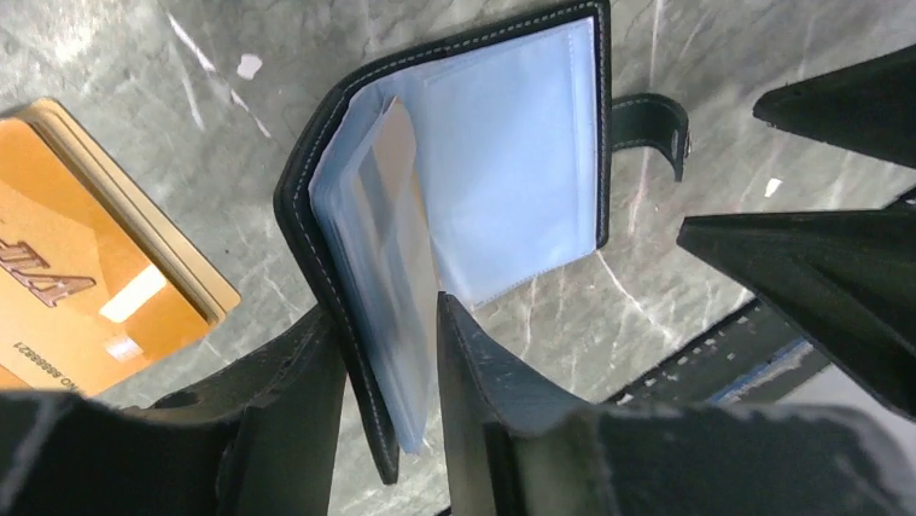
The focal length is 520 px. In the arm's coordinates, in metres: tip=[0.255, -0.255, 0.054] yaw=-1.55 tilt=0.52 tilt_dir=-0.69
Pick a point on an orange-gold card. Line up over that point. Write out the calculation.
Orange-gold card: at (29, 272)
Spot straight below the gripper: (392, 301)
Gap right in the image ≈ -0.098 m
Gap up in the image ≈ 0.007 m
Image right, in the arm's axes = (cos(yaw), sin(yaw)) = (cos(-1.55), sin(-1.55)) = (0.021, -1.000)
Image up, in the arm's axes = (-sin(yaw), cos(yaw)) = (1.000, 0.021)
Move = gap right * image right + gap up * image up = -0.098 * (0.021, -1.000) + 0.007 * (1.000, 0.021) = (0.005, 0.098) m
New position = tip + move = (0.255, -0.255) + (0.005, 0.098) = (0.260, -0.157) m
Length of the move = sqrt(0.005^2 + 0.098^2) = 0.098 m
Lined up before the move (within 0.02 m)? 0.098 >= 0.02, so no
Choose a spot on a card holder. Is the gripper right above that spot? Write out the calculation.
Card holder: at (502, 88)
Spot straight below the gripper: (392, 301)
Gap right in the image ≈ 0.050 m
Gap up in the image ≈ 0.049 m
Image right, in the arm's axes = (cos(yaw), sin(yaw)) = (cos(-1.55), sin(-1.55)) = (0.021, -1.000)
Image up, in the arm's axes = (-sin(yaw), cos(yaw)) = (1.000, 0.021)
Move = gap right * image right + gap up * image up = 0.050 * (0.021, -1.000) + 0.049 * (1.000, 0.021) = (0.050, -0.049) m
New position = tip + move = (0.255, -0.255) + (0.050, -0.049) = (0.305, -0.304) m
Length of the move = sqrt(0.050^2 + (-0.049)^2) = 0.070 m
Lined up (within 0.02 m)? 0.070 >= 0.02, so no
